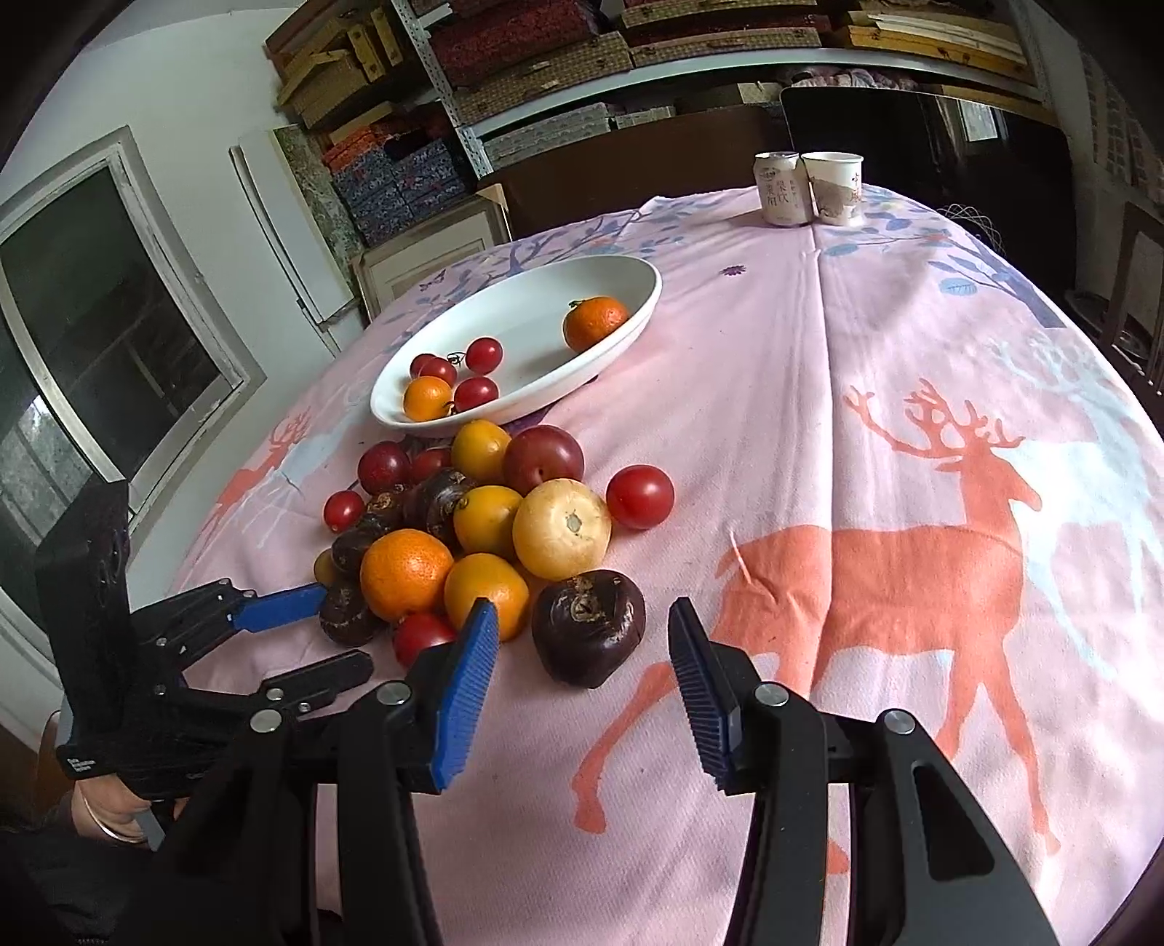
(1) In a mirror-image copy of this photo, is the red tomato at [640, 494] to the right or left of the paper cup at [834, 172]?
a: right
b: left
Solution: a
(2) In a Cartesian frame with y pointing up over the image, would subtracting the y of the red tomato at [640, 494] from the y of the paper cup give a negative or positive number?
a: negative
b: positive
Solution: b
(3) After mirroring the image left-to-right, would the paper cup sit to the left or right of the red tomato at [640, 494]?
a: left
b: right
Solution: a
